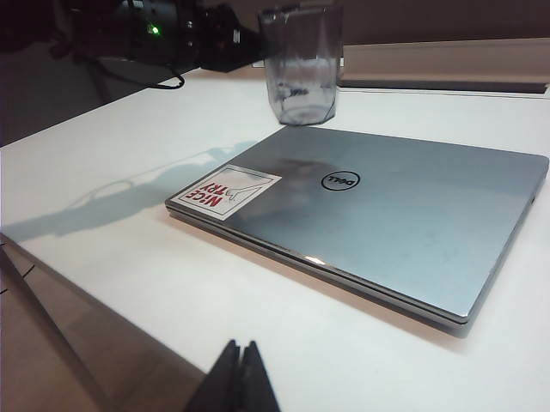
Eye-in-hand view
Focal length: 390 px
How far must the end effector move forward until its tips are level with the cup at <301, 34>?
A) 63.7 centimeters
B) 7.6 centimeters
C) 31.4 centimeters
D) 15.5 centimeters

C

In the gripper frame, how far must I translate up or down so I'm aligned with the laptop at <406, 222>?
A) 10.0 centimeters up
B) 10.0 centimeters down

B

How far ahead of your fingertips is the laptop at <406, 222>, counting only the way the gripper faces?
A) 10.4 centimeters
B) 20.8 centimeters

B

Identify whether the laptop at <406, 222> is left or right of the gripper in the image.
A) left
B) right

B

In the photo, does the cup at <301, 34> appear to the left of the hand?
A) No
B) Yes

A

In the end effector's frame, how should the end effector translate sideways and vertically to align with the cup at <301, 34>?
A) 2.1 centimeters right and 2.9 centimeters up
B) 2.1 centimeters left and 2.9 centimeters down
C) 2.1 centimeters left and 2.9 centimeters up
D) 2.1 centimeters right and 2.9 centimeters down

A

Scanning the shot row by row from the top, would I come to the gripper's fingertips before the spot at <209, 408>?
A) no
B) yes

B

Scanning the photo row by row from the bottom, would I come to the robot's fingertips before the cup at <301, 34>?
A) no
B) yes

B

